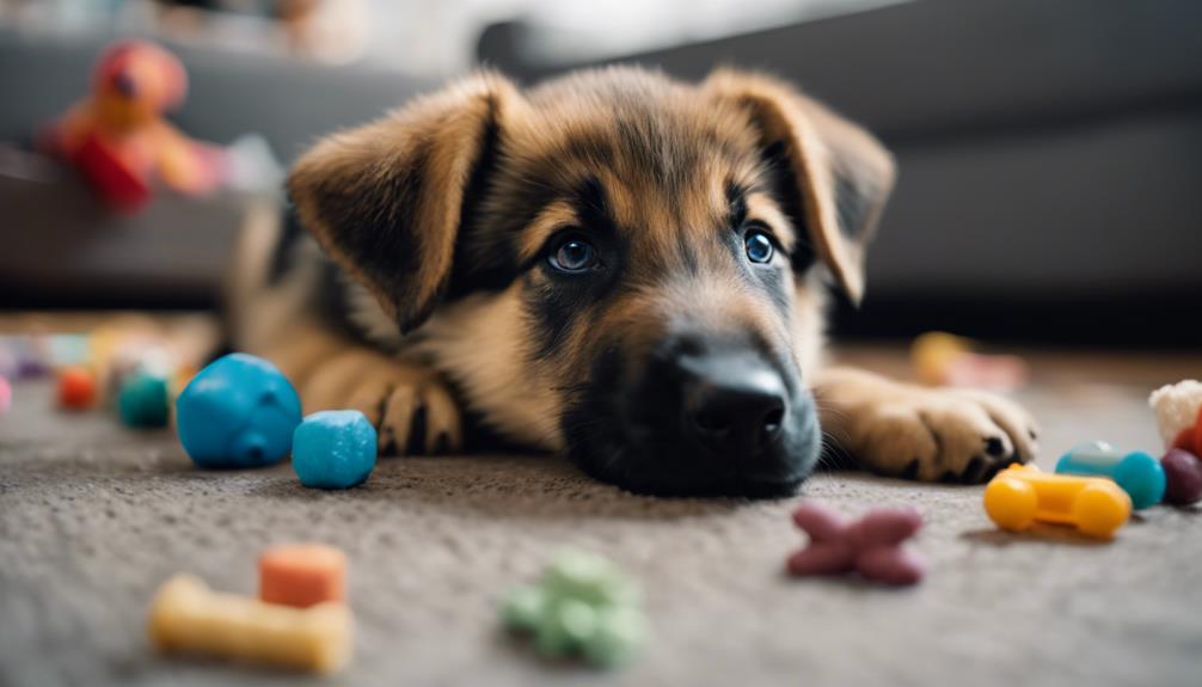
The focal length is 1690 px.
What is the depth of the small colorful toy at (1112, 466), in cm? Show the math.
Edges: (1063, 454), (1163, 500)
Physical size ≈ 3.3 cm
Apparent size = √((1163 - 1063)² + (500 - 454)²) = 110 px
Distance = focal length × physical size / apparent size = 1690 × 3.3 / 110 = 50.7 cm
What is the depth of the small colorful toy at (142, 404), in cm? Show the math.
Edges: (143, 372), (143, 429)
Physical size ≈ 2.5 cm
Apparent size = 429 - 372 = 57 px
Distance = focal length × physical size / apparent size = 1690 × 2.5 / 57 = 74.1 cm
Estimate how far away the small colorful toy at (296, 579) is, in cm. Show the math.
Edges: (258, 575), (346, 575)
Physical size ≈ 2.2 cm
Apparent size = 346 - 258 = 88 px
Distance = focal length × physical size / apparent size = 1690 × 2.2 / 88 = 42.3 cm
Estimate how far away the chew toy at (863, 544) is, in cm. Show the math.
Edges: (785, 562), (923, 569)
Physical size ≈ 3.6 cm
Apparent size = √((923 - 785)² + (569 - 562)²) = 138 px
Distance = focal length × physical size / apparent size = 1690 × 3.6 / 138 = 44.1 cm
